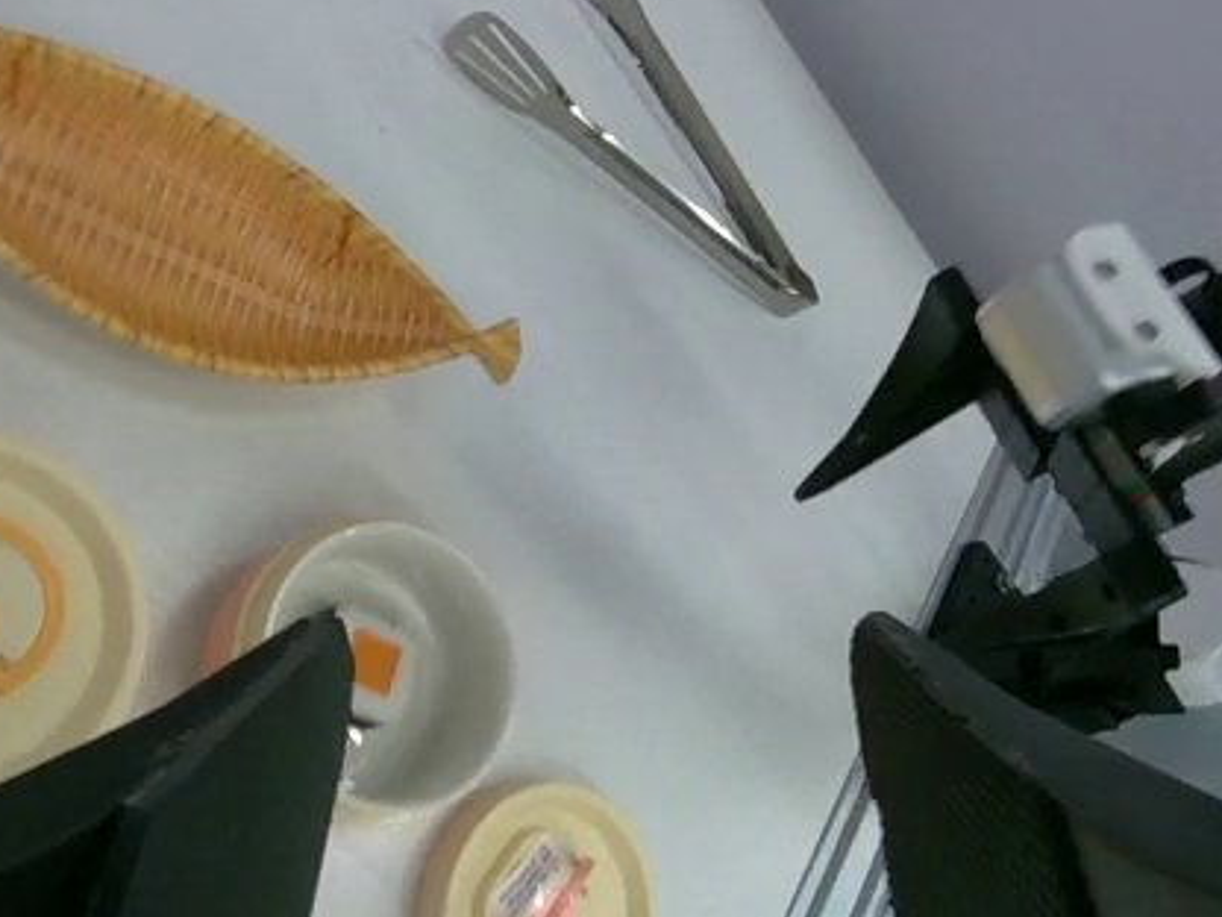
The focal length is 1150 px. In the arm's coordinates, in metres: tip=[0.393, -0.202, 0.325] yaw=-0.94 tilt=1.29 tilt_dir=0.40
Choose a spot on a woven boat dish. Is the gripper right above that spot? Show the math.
Woven boat dish: at (177, 230)
Spot straight below the gripper: (25, 799)
Offset right in the image ~ 0.020 m
Offset up in the image ~ 0.223 m
Image right, in the arm's axes = (cos(yaw), sin(yaw)) = (cos(-0.94), sin(-0.94)) = (0.590, -0.808)
Image up, in the arm's axes = (-sin(yaw), cos(yaw)) = (0.808, 0.590)
Move = offset right * image right + offset up * image up = 0.020 * (0.590, -0.808) + 0.223 * (0.808, 0.590) = (0.192, 0.115) m
Goal = tip + move = (0.393, -0.202) + (0.192, 0.115) = (0.585, -0.087) m
Length of the move = sqrt(0.192**2 + 0.115**2) = 0.224 m
Lined up (within 0.02 m)? 0.224 >= 0.02, so no
